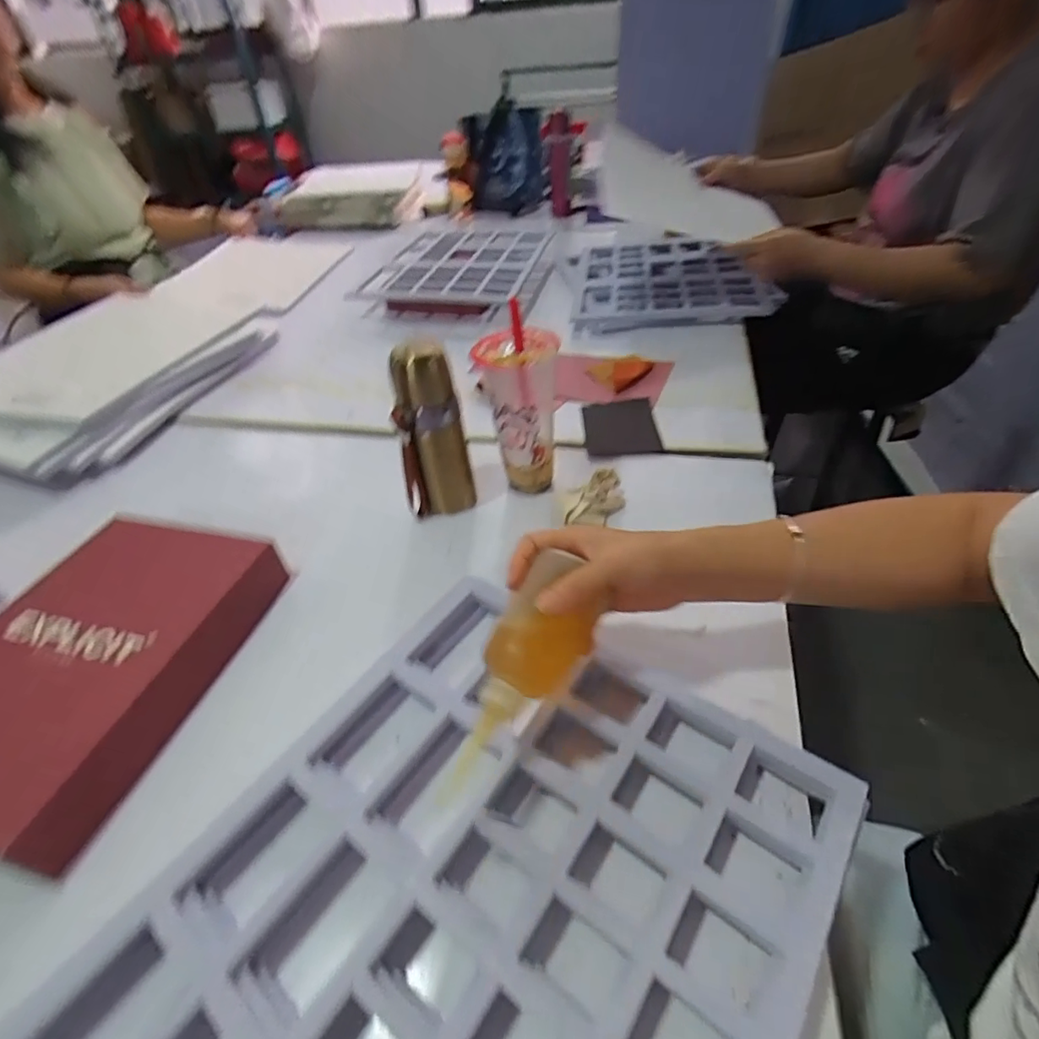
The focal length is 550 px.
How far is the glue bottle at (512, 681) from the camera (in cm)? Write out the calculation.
Edges: (569, 553), (444, 802)
Physical size ≈ 18.5 cm
Apparent size = √((569 − 444)² + (802 − 553)²) = 279 px
Distance from the camera = focal length × physical size ÷ apparent size = 550 × 18.5 ÷ 279 = 36.5 cm
